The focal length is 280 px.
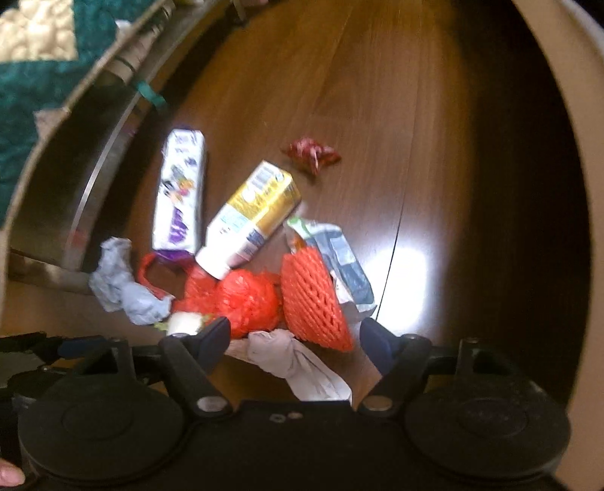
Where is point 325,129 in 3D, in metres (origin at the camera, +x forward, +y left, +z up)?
(0.344, -0.039, 0.168)

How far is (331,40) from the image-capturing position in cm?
38.3

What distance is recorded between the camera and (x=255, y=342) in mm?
262

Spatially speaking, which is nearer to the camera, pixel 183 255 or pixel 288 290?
pixel 288 290

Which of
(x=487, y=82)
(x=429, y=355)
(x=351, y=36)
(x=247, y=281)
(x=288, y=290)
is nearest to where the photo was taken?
(x=429, y=355)

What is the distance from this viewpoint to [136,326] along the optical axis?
1.089ft

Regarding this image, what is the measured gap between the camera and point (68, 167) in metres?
0.230

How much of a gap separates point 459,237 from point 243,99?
364 mm

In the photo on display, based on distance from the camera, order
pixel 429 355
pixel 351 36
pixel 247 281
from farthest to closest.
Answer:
pixel 351 36, pixel 247 281, pixel 429 355

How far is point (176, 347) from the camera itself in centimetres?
8.0

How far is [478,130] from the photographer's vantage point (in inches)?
12.00

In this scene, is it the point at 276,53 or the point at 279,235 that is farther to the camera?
the point at 276,53

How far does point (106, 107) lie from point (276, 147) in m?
0.233

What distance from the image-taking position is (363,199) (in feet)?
1.037

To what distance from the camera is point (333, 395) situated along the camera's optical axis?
0.837 feet

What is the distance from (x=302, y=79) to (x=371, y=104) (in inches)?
4.60

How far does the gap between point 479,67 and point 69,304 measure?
0.830 meters

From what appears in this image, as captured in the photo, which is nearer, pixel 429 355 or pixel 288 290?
pixel 429 355

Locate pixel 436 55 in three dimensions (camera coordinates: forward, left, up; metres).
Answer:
(0.342, -0.239, 0.342)

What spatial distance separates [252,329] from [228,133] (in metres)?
0.277

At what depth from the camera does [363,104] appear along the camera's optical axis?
0.343 m

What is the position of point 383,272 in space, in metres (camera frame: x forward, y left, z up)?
(0.296, -0.095, -0.017)

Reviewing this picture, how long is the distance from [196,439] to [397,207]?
310 mm
